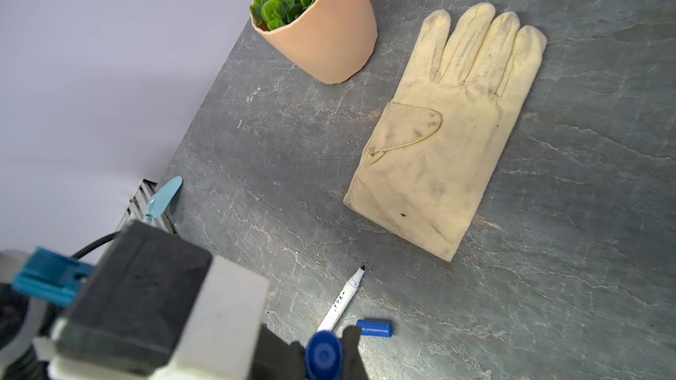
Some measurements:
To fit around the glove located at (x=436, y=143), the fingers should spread 5.0 in.
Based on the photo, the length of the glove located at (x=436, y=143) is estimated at 9.1 in.
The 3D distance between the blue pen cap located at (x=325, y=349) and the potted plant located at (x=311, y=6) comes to 11.8 in.
